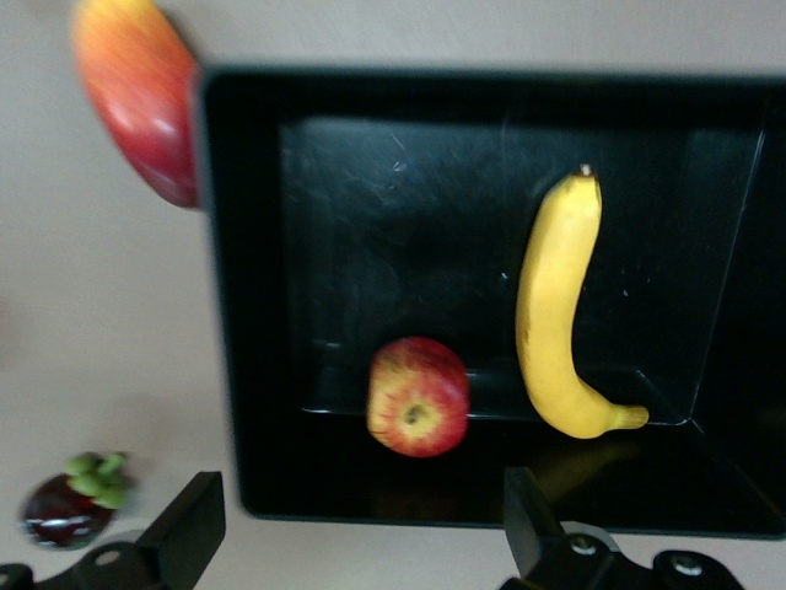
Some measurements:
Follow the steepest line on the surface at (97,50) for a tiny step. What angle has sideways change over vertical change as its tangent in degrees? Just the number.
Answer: 68
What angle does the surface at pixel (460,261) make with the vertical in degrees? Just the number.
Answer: 90
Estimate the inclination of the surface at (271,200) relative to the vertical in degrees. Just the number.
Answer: 4
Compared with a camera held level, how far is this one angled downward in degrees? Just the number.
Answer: 72
